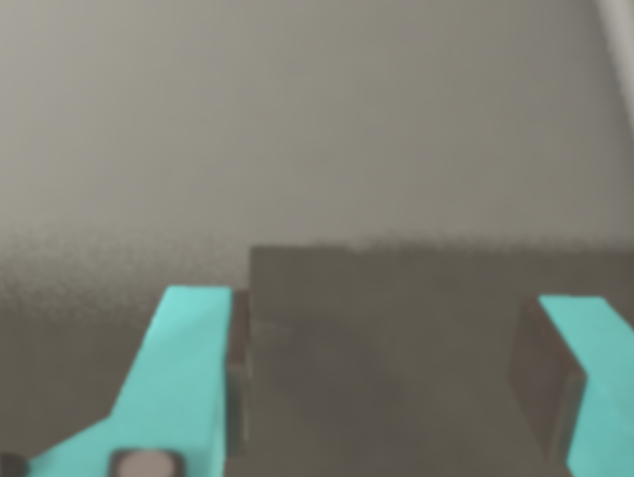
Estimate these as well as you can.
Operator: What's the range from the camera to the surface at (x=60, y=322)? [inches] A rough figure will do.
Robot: 5 inches
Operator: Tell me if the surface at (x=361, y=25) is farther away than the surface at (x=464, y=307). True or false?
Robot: false
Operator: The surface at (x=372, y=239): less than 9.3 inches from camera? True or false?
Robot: true
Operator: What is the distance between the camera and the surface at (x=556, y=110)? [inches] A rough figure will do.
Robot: 4 inches
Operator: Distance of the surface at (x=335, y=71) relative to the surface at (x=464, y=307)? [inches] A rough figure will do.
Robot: 2 inches
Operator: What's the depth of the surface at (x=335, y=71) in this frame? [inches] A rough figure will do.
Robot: 4 inches
